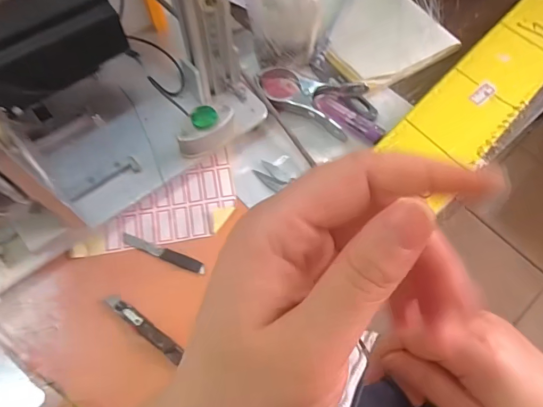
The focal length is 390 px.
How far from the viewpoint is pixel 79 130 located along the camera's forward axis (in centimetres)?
38.1

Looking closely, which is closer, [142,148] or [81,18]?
[81,18]

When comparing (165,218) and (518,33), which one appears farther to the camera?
(518,33)

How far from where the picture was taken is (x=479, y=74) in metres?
0.412

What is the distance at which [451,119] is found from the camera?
15.15 inches

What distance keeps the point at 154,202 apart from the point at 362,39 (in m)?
0.296

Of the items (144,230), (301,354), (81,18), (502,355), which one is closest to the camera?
(301,354)

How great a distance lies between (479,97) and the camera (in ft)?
1.313

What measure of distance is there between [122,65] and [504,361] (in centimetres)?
41.7

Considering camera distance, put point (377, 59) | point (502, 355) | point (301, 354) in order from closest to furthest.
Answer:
point (301, 354) → point (502, 355) → point (377, 59)

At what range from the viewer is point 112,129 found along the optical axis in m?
0.384

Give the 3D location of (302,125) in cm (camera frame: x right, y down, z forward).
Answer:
(3.2, -8.2, 41.5)

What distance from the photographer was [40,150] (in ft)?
1.192

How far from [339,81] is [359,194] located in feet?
1.111

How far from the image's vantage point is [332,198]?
12.6cm

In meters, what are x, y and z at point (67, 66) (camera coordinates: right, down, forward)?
(-0.168, -0.113, 0.333)

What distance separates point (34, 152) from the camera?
1.177ft

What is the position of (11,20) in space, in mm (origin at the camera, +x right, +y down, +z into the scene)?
(-194, -137, 304)

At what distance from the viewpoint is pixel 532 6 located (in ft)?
1.516

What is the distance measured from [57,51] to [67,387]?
0.850ft

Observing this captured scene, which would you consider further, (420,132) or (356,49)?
(356,49)

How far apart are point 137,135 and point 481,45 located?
38.0 cm

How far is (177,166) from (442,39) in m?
0.333
